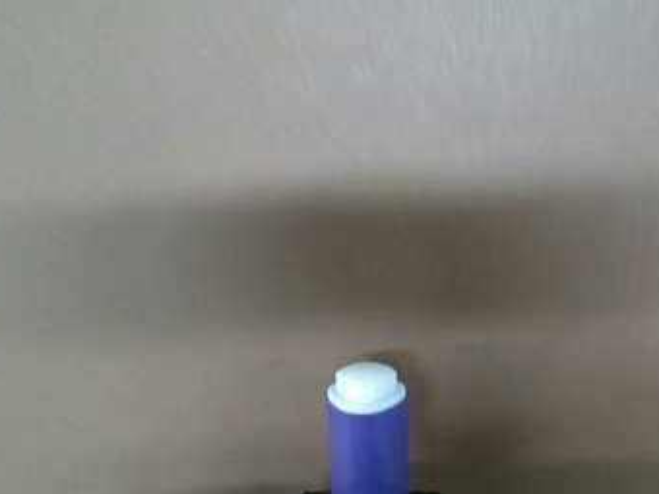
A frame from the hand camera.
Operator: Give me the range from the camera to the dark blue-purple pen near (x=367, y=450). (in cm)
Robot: about 14.3 centimeters
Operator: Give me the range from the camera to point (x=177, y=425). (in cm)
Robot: about 16.8 centimeters
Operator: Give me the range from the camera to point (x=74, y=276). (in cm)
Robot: about 16.6 centimeters
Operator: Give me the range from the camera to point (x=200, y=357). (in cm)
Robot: about 16.5 centimeters
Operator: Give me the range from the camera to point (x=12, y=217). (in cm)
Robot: about 16.5 centimeters
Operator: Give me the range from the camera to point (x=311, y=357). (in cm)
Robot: about 16.1 centimeters
